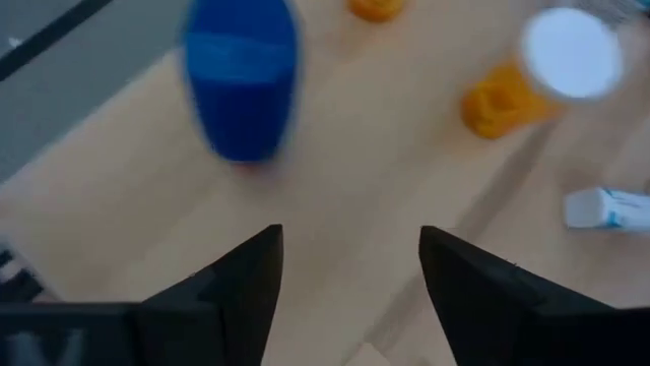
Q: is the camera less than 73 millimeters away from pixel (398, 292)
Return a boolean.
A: False
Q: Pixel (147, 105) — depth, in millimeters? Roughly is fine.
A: 187
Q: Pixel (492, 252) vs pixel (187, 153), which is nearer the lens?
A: pixel (187, 153)
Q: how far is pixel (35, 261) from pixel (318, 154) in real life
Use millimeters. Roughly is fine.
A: 157
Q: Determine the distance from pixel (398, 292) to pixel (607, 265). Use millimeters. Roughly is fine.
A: 317
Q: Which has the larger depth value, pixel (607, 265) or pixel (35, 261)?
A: pixel (607, 265)
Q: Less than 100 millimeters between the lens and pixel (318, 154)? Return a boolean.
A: False
